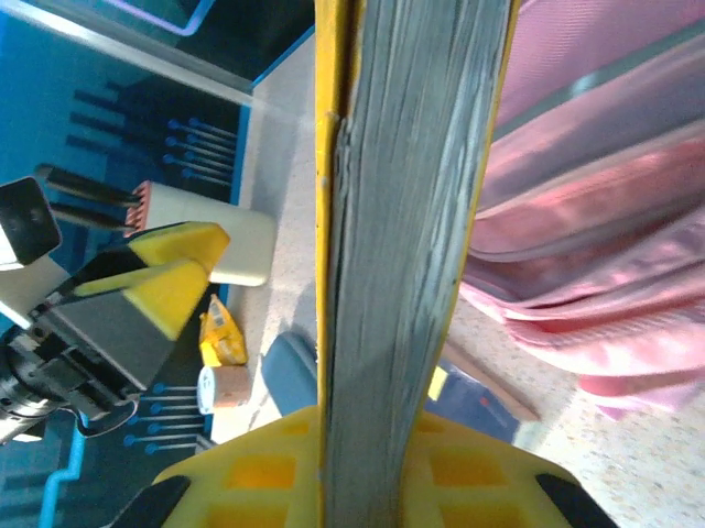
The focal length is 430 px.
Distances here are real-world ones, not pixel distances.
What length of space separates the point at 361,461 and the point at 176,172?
2.976 feet

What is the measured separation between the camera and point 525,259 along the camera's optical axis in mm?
278

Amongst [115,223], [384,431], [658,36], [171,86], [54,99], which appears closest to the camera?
[384,431]

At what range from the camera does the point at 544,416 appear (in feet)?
1.020

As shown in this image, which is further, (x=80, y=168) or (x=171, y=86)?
(x=171, y=86)

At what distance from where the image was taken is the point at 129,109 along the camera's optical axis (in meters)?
0.818

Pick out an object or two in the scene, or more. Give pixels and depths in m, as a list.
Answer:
- pencil case (291, 369): 0.539 m
- block (251, 244): 0.680 m
- backpack (595, 198): 0.237 m

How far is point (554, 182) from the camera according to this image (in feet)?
0.805

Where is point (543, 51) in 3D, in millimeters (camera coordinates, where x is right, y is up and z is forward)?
(123, 141, 277)

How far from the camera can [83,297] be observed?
0.663 feet

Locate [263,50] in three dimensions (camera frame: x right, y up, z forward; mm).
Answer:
(-177, 428, 838)

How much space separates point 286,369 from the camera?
546 mm

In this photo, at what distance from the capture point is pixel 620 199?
0.741 feet

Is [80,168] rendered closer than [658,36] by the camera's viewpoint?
No

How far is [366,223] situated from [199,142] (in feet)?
3.075

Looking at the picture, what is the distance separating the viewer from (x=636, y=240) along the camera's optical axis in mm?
223

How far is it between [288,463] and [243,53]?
0.935 meters

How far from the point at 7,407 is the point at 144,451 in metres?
0.628
